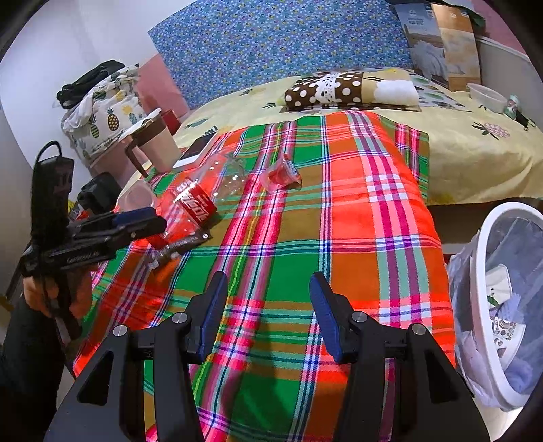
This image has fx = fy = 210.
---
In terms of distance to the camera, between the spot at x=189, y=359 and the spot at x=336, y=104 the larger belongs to the spot at x=336, y=104.
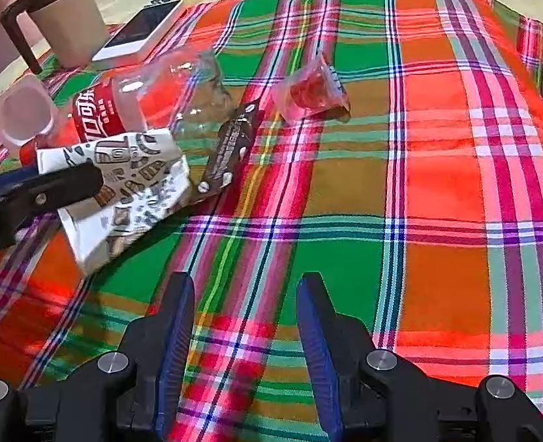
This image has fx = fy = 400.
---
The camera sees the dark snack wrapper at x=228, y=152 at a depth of 0.243 meters.
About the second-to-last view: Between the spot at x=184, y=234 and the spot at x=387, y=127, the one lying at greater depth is the spot at x=387, y=127.
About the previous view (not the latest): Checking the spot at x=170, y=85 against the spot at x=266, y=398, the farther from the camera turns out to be the spot at x=170, y=85.
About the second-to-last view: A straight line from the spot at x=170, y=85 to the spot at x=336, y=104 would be 1.302 meters long.
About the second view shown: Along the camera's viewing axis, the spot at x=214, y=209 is 0.226 meters out.
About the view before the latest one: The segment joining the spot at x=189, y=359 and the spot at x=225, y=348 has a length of 0.097 meters.
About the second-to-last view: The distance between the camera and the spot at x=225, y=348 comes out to 0.147 meters.
